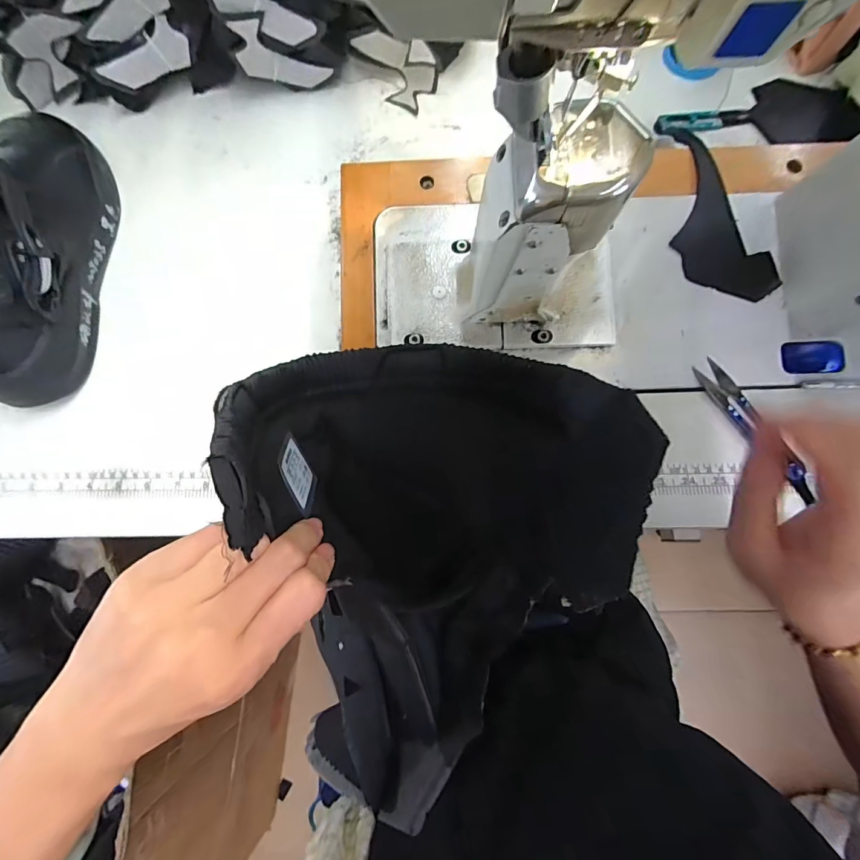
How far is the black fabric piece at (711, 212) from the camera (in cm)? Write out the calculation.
Edge pixels: (665, 132), (765, 298)
Physical size ≈ 17.9 cm
Size in pixels = √((765 − 665)² + (298 − 132)²) = 194 px
Focal length ≈ 420 px
Distance = focal length × physical size / size in pixels = 420 × 17.9 / 194 = 38.8 cm
